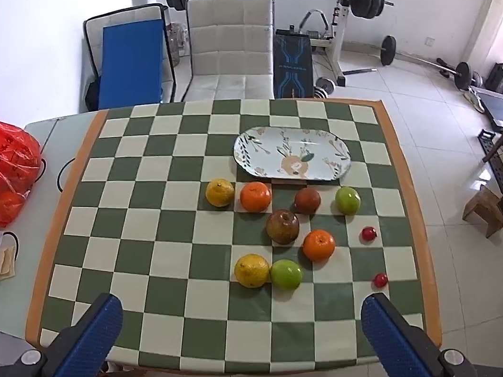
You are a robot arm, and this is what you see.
Prompt: True or false: the green apple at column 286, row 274 is not larger than the patterned oval plate at column 265, row 151 in real life?
Response: True

Prompt: Claim one says the patterned oval plate at column 265, row 151 is the smaller object; claim two says the green apple is the smaller object. Which is wrong, claim two or claim one?
Response: Claim one

